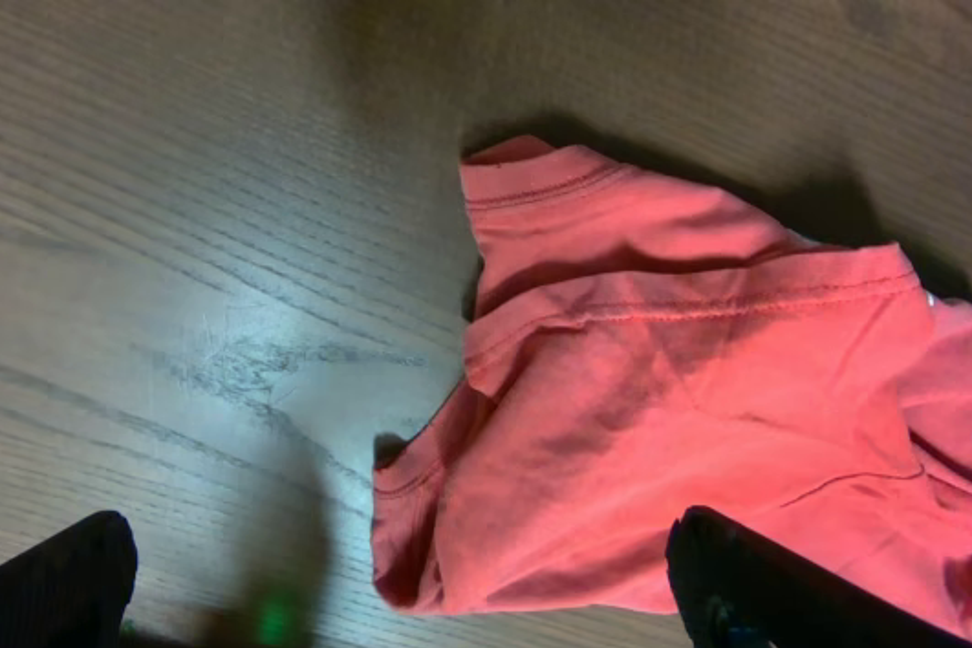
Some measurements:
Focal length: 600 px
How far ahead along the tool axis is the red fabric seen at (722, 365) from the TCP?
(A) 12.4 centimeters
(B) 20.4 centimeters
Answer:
A
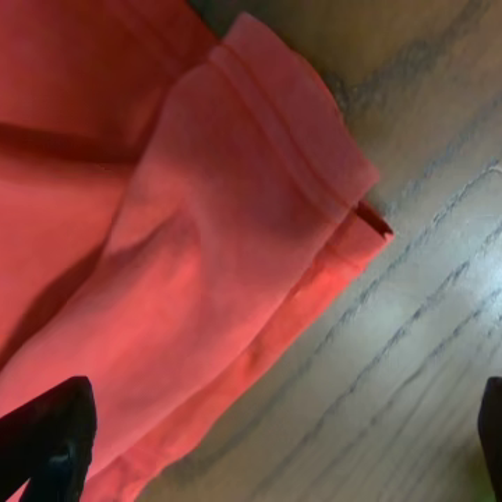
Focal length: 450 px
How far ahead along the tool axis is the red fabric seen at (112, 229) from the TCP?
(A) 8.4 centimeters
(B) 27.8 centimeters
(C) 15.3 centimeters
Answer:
A
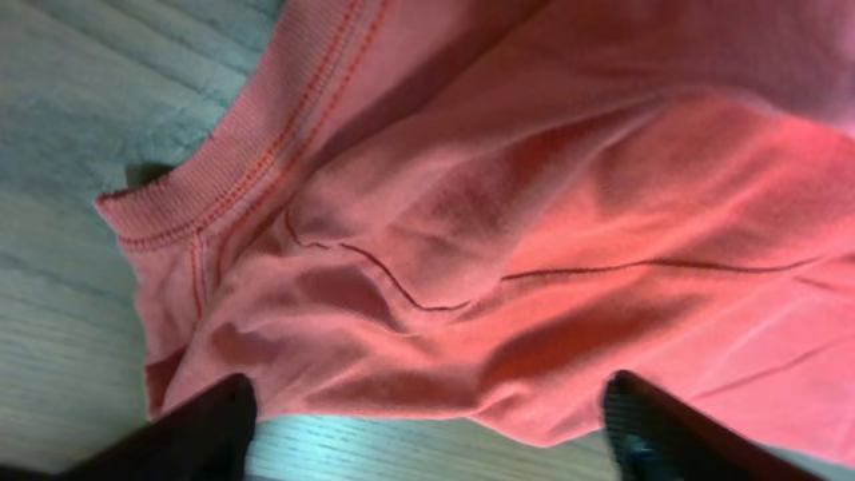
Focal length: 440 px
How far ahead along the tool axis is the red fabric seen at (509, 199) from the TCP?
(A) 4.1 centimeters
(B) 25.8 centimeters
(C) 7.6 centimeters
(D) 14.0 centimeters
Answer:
A
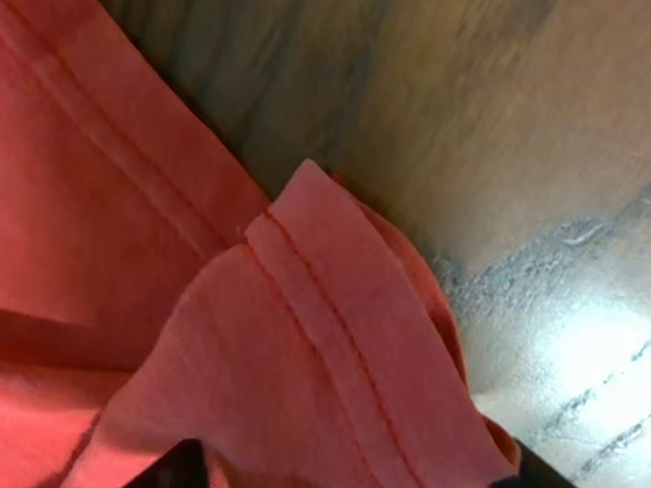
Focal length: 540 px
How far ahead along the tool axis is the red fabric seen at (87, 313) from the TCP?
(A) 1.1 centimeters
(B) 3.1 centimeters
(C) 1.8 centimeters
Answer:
B
